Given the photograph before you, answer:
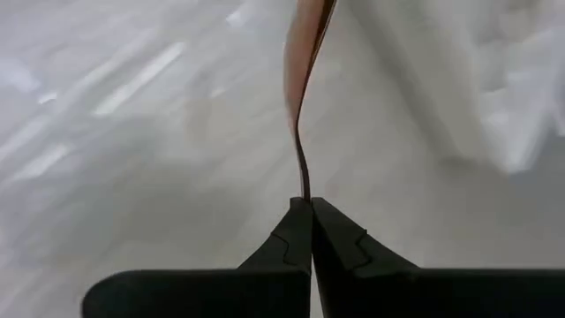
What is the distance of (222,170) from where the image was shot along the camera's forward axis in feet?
0.476

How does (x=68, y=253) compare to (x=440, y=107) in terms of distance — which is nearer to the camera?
(x=68, y=253)

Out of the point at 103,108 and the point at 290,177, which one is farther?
the point at 290,177

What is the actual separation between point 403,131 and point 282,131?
10.1 cm

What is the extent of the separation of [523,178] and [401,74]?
0.741ft

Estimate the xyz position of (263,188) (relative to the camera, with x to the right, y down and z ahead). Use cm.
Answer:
(-1.2, 1.5, 15.7)

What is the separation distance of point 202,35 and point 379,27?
121 millimetres

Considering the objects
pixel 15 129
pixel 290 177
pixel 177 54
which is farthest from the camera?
pixel 290 177

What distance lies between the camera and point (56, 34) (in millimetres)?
110

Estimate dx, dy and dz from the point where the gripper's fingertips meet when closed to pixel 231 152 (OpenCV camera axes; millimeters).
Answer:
(-37, -24, 38)

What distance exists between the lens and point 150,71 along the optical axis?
12.7cm

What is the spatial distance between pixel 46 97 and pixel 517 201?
1.333ft

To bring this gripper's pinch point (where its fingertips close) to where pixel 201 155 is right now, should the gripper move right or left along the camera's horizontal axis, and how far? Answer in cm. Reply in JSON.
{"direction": "left", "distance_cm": 5.1}

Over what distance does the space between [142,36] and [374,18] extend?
145 mm

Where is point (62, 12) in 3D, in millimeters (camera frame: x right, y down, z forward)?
(-87, -58, 110)

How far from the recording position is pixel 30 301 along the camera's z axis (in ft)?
0.362

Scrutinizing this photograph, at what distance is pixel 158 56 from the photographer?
0.419 feet

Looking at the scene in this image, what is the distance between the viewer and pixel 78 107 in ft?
0.375

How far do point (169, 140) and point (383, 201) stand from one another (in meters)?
0.149

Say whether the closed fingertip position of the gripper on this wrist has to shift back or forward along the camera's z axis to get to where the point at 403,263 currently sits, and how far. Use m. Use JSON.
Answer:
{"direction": "back", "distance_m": 0.049}

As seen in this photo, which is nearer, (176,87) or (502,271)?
(502,271)

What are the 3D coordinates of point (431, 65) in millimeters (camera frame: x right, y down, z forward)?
(99, -65, 192)

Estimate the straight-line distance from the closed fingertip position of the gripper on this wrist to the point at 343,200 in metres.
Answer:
0.082

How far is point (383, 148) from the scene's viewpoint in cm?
20.2

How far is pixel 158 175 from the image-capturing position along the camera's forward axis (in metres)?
0.131

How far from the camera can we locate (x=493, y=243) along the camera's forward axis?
0.943 feet

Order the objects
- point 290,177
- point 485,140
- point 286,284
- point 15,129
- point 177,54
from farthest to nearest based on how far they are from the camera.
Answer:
1. point 485,140
2. point 290,177
3. point 177,54
4. point 15,129
5. point 286,284
